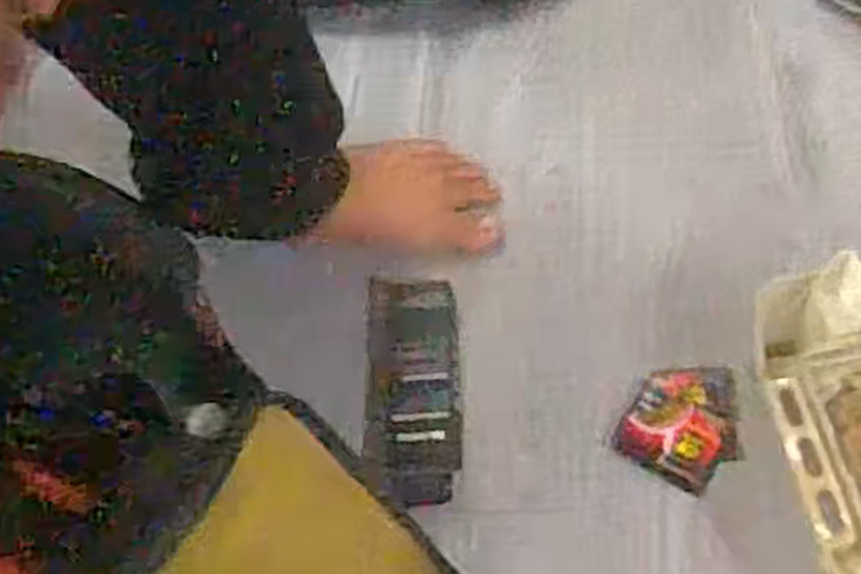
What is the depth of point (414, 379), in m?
0.692
